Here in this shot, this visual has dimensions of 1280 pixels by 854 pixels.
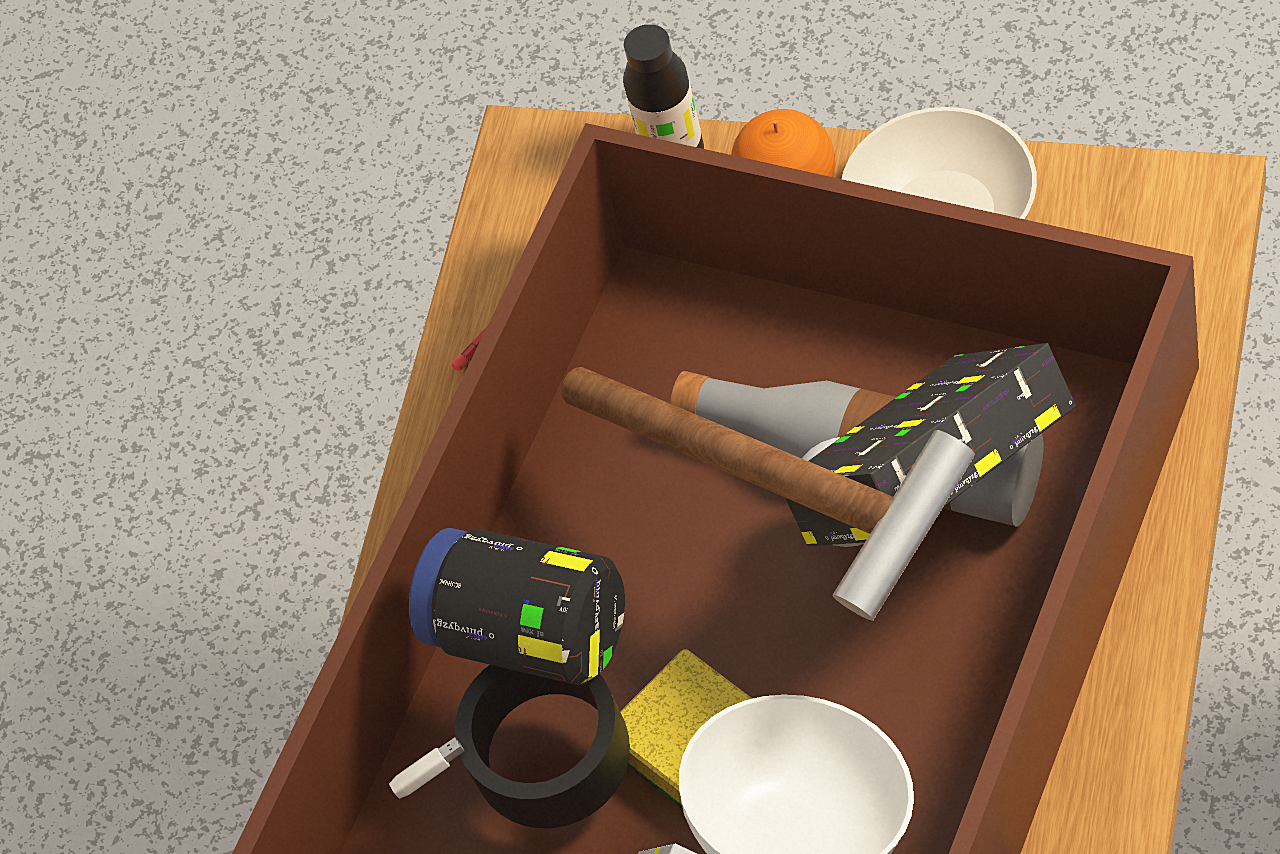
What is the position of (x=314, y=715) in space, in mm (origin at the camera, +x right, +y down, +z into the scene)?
(-189, 167, 2121)

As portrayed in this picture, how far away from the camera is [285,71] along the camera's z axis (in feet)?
11.336

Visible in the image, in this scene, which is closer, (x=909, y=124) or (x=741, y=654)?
(x=741, y=654)

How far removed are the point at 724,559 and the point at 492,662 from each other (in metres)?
0.208

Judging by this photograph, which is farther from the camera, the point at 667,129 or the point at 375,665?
the point at 667,129

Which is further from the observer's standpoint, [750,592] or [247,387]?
[247,387]

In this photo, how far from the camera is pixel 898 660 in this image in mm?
2214

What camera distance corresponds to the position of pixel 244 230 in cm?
335.8

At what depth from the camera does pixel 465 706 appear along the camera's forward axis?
2155 millimetres

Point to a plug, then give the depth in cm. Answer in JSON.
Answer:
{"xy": [425, 768], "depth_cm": 213.3}

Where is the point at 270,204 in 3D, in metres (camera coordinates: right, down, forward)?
(-0.340, -0.205, 3.370)

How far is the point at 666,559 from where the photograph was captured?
7.480ft

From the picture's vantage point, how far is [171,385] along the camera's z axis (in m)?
3.273

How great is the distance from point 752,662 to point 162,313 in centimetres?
122.5

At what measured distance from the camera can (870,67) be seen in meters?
3.347

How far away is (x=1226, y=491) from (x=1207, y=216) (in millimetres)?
715

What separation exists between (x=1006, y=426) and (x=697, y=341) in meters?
0.299

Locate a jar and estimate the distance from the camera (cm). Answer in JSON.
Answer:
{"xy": [517, 604], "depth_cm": 209.7}

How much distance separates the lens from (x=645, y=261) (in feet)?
7.904
